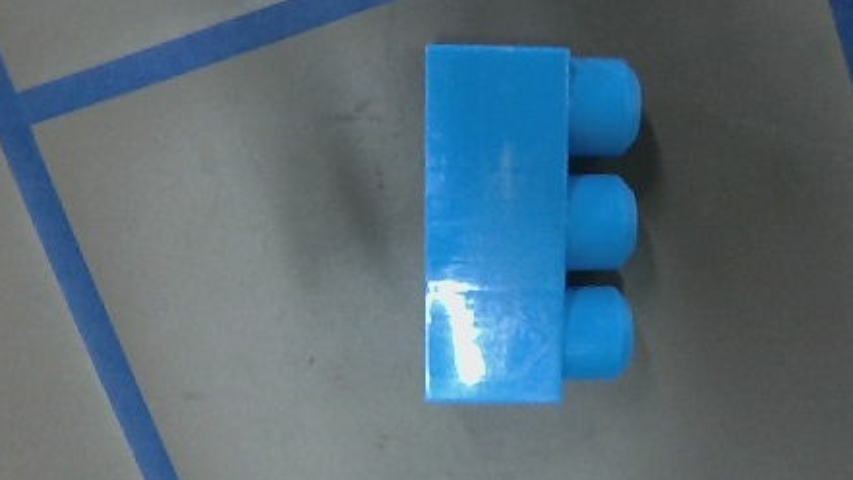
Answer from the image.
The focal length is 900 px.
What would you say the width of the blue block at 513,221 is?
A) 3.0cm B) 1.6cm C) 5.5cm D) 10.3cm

C) 5.5cm

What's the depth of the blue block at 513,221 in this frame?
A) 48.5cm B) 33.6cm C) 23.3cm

C) 23.3cm

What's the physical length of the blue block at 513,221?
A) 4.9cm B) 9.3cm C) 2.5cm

B) 9.3cm

